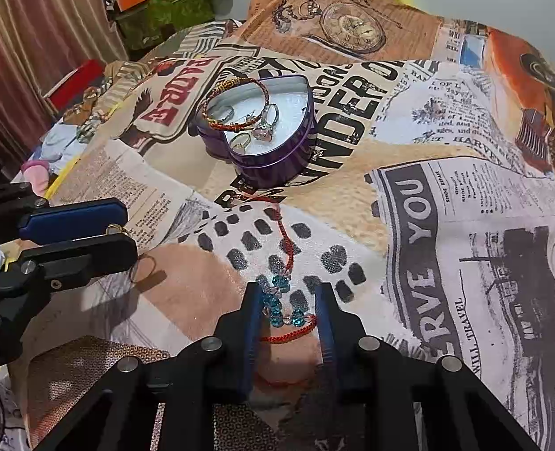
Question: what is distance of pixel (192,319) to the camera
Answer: ~11.2cm

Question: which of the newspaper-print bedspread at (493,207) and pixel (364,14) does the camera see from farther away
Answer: pixel (364,14)

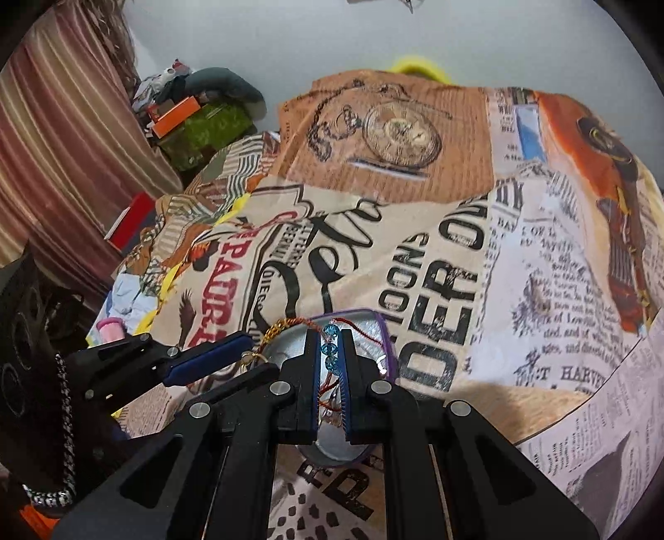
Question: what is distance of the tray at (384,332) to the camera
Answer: ~14.9cm

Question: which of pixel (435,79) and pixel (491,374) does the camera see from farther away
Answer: pixel (435,79)

